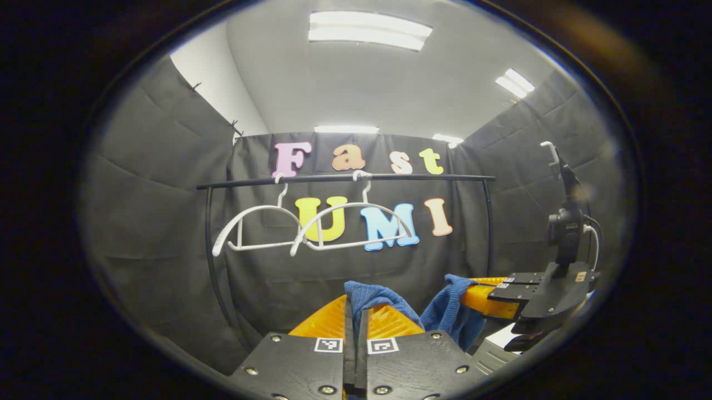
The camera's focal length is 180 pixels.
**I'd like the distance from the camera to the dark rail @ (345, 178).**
Around 44.1 cm

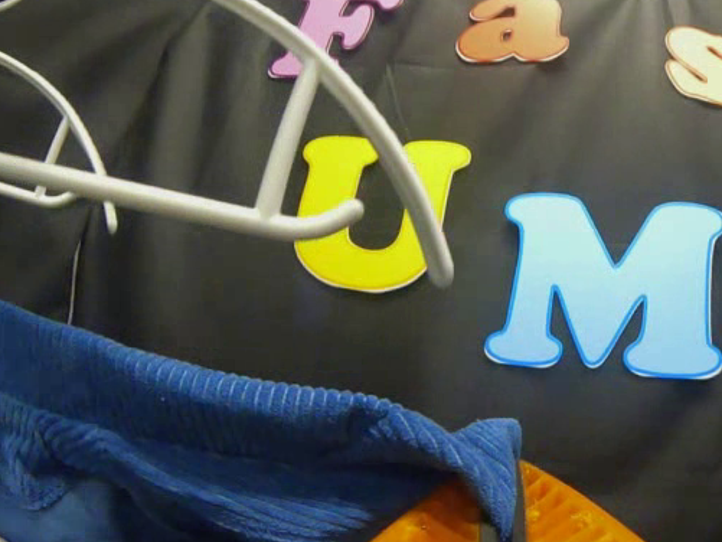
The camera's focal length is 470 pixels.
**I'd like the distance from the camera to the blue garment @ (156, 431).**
Around 15.2 cm

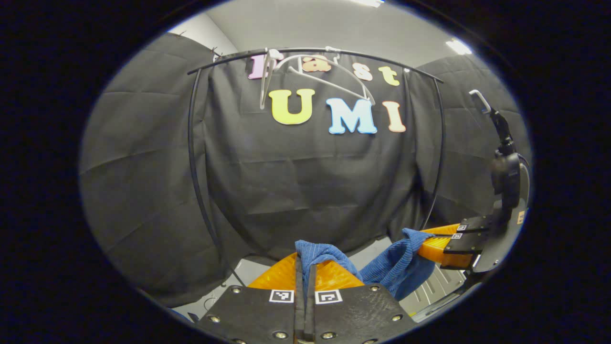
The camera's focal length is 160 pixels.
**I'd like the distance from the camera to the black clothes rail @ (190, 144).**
Around 44.8 cm

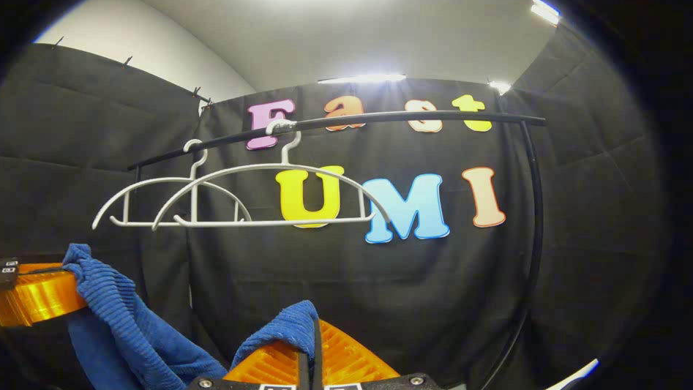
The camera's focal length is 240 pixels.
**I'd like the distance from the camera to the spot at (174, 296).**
Around 75.1 cm

